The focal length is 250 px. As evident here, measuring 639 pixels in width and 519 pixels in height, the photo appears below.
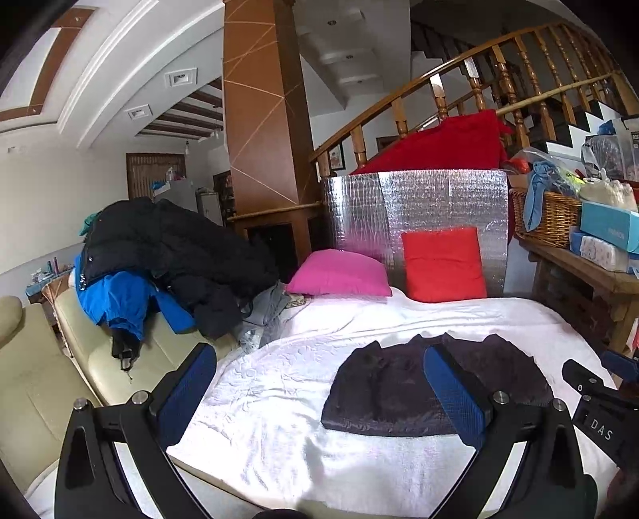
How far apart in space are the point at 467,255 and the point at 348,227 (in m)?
0.642

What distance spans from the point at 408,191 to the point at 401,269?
0.419 m

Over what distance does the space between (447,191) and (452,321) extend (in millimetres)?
685

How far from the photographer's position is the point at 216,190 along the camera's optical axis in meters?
4.978

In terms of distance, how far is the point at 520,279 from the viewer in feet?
3.426

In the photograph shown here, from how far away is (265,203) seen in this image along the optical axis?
118.2cm

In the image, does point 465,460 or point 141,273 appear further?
point 141,273

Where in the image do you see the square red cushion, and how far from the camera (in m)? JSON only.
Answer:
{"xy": [443, 266], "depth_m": 1.041}

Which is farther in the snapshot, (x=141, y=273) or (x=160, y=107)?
(x=160, y=107)

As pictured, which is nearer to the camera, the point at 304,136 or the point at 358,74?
the point at 304,136

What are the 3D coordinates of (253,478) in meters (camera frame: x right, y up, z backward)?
(-0.127, -0.402, -0.346)

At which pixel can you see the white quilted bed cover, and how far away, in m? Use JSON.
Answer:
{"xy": [279, 399], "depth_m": 0.556}

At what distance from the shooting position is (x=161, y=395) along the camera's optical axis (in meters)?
0.069

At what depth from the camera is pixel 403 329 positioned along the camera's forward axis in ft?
2.584

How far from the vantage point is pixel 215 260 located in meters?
0.737

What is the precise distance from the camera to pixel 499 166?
2.903ft

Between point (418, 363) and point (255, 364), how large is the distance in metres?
0.489

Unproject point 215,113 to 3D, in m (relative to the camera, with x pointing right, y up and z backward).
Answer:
(-1.761, 2.757, -3.279)

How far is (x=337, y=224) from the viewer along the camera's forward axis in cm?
132.3
